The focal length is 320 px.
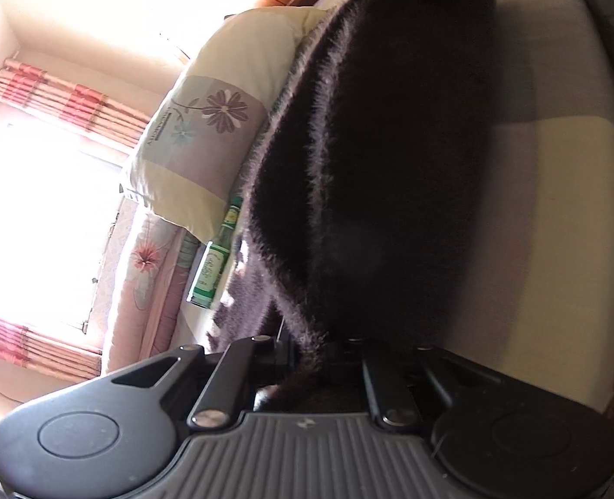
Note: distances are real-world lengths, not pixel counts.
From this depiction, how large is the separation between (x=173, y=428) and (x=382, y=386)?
0.161 ft

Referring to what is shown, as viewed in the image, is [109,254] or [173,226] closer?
[173,226]

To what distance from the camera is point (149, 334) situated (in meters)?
0.904

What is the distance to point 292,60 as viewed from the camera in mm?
713

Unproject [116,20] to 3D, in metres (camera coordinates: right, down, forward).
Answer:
(-1.287, -1.546, 1.461)

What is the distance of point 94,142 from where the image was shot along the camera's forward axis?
223.7cm

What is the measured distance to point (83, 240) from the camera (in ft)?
7.623

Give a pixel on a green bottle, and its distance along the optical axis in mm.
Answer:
(214, 259), 655 mm

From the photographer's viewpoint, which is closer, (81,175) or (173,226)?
(173,226)

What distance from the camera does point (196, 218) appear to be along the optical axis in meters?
0.716

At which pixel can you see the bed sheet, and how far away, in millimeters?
(548, 215), 135 millimeters

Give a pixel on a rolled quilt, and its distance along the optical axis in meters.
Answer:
[143,275], 0.873 meters

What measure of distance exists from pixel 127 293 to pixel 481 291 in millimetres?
958

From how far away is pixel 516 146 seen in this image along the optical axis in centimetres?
16.1

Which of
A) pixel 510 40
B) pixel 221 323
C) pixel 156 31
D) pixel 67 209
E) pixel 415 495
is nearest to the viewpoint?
pixel 415 495

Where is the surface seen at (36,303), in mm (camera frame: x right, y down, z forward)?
(-2416, 498, 2080)

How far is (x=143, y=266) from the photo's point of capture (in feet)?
2.857

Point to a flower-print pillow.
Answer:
[205,129]

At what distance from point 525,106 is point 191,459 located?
238mm

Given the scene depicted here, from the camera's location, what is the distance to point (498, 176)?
0.169 meters

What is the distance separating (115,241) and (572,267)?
2901 millimetres
